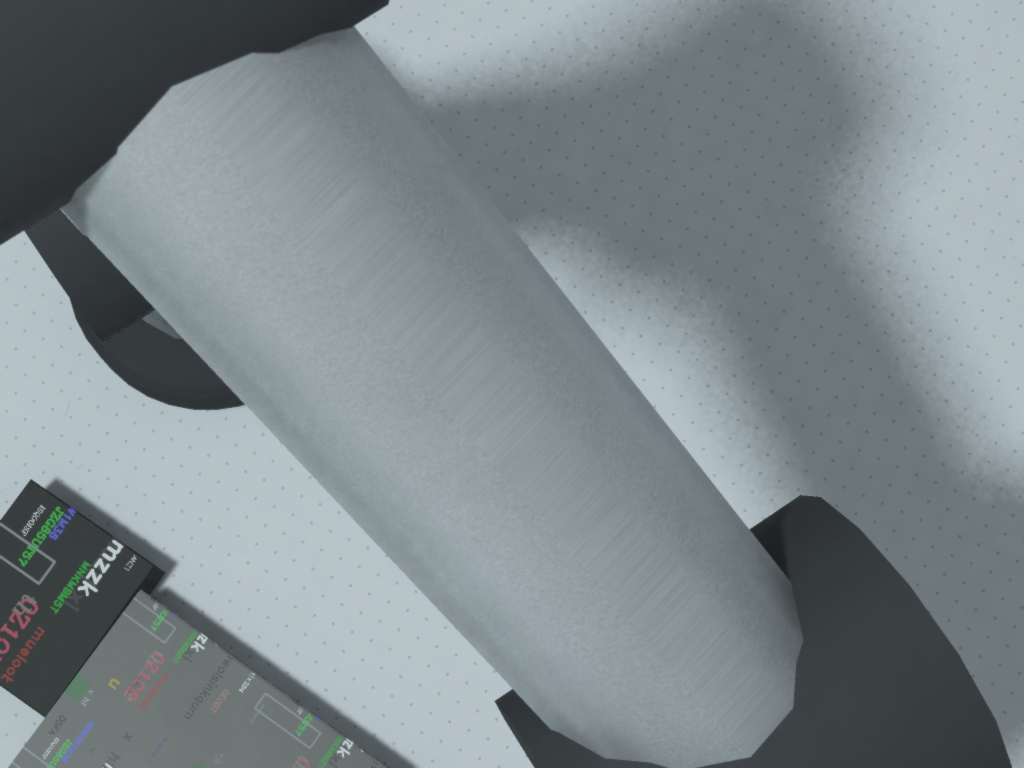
distance camera the box at (x=59, y=593)
A) 58.3 cm
B) 90.5 cm
Answer: B)
Tell me the distance from the viewpoint to point (x=142, y=683).
A) 41.5 cm
B) 414.8 cm
C) 89.3 cm
D) 192.5 cm
Answer: C)
Give the depth of point (x=257, y=89) relative to the camera.
A) 39.8 cm
B) 56.8 cm
Answer: A)
